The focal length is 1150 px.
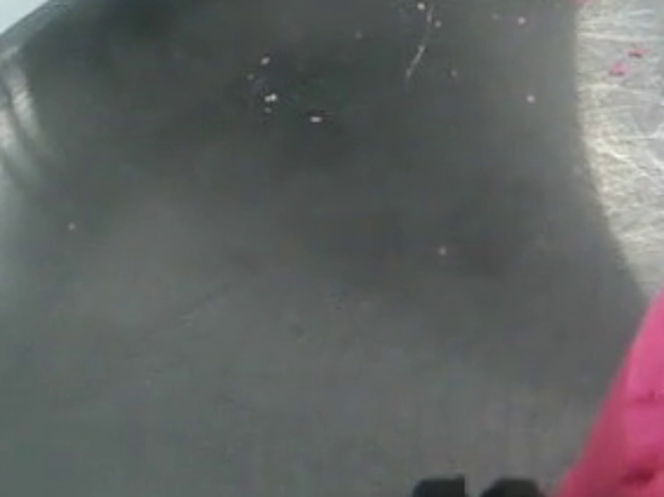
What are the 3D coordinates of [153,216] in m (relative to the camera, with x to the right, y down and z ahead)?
(-0.028, -0.005, 0.189)

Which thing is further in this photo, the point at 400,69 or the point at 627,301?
the point at 400,69

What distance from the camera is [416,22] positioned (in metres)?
0.218

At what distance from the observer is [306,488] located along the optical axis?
0.528 feet

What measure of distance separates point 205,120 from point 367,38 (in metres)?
0.036

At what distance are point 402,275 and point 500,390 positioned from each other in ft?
0.085

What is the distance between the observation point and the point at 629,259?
18.6cm

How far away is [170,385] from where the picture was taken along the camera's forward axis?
0.172m

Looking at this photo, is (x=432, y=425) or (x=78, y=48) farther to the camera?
(x=78, y=48)

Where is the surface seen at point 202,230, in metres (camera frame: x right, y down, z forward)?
(-0.020, -0.003, 0.189)

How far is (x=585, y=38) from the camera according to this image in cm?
21.7

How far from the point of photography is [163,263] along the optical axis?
0.184 meters

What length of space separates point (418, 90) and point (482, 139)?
0.63 inches

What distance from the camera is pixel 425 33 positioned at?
0.217 metres

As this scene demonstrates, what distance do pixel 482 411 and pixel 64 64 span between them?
88 mm

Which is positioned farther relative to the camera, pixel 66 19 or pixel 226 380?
pixel 66 19

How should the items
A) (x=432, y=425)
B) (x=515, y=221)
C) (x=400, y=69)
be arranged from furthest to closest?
(x=400, y=69)
(x=515, y=221)
(x=432, y=425)

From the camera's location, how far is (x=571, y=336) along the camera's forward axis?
0.176 meters

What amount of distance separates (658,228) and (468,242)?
33 mm

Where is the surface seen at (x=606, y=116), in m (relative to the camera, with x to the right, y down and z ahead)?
(0.050, -0.024, 0.206)

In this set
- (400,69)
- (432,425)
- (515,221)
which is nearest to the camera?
(432,425)

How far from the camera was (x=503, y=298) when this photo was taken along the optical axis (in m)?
0.181

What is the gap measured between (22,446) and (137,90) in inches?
2.53
